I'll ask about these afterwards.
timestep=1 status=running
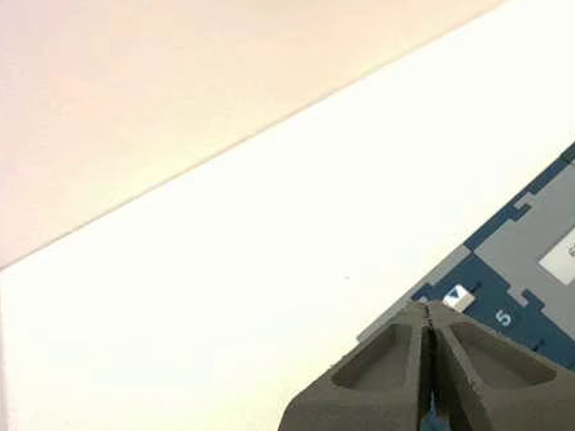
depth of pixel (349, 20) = 569 millimeters
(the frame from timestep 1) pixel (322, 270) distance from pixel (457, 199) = 139 millimeters
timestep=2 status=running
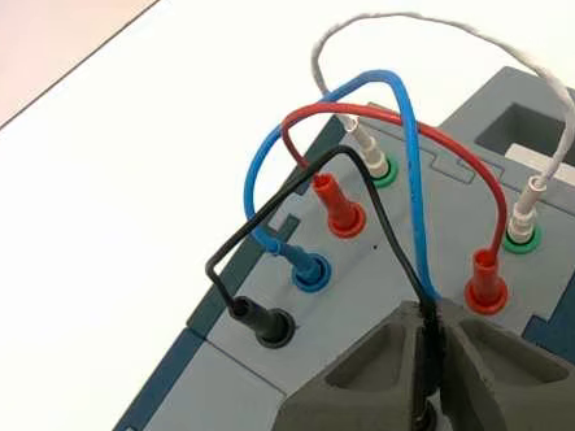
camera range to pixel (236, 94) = 364 millimeters
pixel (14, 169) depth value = 397 millimeters
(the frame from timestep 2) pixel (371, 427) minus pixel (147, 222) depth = -268 millimeters
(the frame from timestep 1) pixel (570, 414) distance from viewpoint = 71 millimeters
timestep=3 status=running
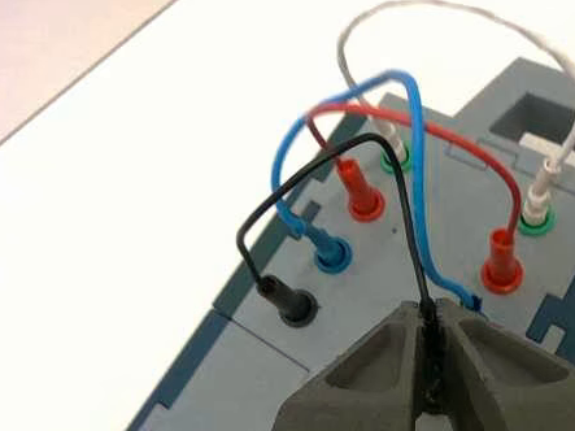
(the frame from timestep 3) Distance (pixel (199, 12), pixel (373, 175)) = 262 millimeters
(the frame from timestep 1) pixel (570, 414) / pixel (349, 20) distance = 547 millimeters
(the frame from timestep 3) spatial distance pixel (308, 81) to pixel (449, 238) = 195 millimeters
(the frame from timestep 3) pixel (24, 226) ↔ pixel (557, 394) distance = 369 millimeters
